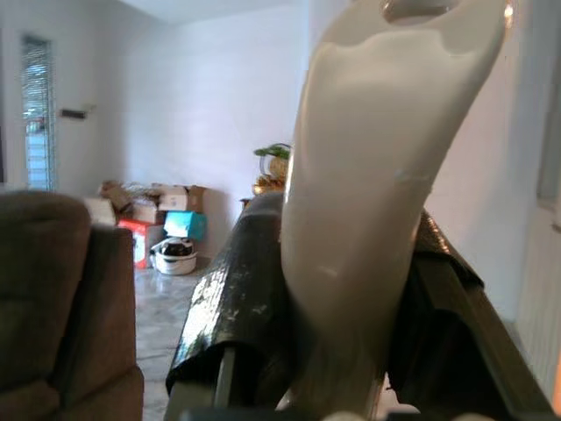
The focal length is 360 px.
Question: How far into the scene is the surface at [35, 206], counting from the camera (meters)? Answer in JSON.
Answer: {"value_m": 0.786}

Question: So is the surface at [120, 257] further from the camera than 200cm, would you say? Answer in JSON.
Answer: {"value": false}

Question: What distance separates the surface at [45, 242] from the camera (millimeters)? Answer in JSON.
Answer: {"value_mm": 778}

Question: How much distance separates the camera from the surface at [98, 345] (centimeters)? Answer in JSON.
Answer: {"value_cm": 83.2}

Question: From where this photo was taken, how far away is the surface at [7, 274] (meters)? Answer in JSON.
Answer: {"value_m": 0.770}

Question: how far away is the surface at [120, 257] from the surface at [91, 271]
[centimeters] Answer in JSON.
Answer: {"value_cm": 7.0}

